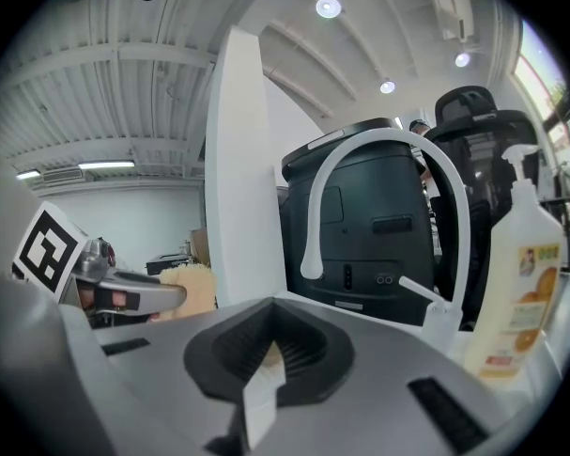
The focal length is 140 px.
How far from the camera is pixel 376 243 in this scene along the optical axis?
1.280ft

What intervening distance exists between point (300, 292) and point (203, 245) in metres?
1.131

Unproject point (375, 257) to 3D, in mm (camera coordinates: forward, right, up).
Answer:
(390, 276, -88)

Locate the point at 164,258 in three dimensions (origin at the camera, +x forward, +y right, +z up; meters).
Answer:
(1.180, -1.249, -0.312)

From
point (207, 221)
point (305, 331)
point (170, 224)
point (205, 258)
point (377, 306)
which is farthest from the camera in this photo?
point (170, 224)

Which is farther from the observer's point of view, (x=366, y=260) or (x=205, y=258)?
(x=205, y=258)

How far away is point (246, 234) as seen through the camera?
1.498 ft

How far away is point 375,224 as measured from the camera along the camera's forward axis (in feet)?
1.286

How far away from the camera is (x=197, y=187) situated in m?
3.255

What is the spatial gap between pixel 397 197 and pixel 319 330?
45.2 cm

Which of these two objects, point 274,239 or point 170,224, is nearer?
point 274,239

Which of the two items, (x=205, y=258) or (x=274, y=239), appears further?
(x=205, y=258)

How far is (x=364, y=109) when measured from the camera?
12.483 ft

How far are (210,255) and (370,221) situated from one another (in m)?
0.596

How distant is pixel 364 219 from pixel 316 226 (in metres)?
0.313

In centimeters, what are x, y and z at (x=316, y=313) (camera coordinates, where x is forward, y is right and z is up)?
(8.3, 2.1, -5.5)

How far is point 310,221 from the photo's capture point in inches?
7.05

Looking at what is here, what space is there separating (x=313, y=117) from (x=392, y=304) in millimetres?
6165

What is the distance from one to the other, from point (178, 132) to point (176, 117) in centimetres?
32.1

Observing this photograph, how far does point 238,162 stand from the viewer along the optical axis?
0.458 m

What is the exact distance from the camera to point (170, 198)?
281.3 cm

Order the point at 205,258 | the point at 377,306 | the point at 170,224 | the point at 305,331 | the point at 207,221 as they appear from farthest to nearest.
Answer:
the point at 170,224 → the point at 205,258 → the point at 207,221 → the point at 377,306 → the point at 305,331

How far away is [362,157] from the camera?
405 millimetres
